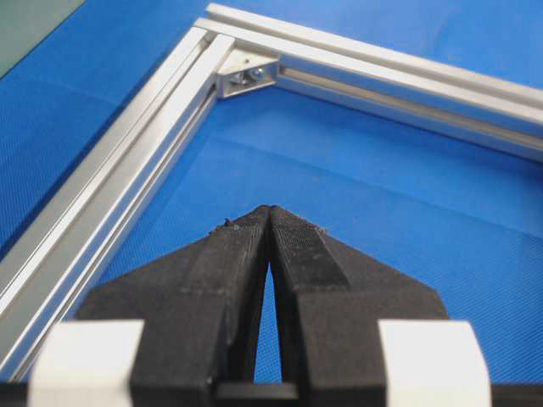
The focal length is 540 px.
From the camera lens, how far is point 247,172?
297 mm

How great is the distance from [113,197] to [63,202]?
23 mm

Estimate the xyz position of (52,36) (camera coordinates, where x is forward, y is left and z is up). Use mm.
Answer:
(368, 144, 112)

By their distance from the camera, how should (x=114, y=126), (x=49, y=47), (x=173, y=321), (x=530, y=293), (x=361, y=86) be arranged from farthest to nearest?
(x=49, y=47) > (x=361, y=86) > (x=114, y=126) > (x=530, y=293) > (x=173, y=321)

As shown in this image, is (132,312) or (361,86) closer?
(132,312)

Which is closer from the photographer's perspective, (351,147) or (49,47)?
(351,147)

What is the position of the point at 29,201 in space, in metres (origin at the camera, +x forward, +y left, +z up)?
(0.279, 0.121, -0.001)

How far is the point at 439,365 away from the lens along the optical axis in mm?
64

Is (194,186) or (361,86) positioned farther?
(361,86)

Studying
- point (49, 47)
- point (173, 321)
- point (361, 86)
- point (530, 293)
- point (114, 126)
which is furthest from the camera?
point (49, 47)

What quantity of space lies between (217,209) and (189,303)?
0.680 ft

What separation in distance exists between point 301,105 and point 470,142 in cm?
10.3

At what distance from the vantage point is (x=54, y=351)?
0.215 ft

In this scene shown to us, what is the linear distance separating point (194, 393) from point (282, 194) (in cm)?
22.9

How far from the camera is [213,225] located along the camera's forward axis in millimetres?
273

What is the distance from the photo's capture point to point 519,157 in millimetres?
314

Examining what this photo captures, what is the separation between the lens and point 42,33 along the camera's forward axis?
1.209ft

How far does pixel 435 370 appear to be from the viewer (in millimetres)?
63

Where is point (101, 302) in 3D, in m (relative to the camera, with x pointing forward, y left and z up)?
(0.075, 0.022, -0.014)

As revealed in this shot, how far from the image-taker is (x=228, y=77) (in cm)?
32.3

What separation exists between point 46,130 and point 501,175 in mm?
262

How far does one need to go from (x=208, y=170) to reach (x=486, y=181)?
15.5 cm

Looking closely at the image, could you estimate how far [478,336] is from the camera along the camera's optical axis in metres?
0.242
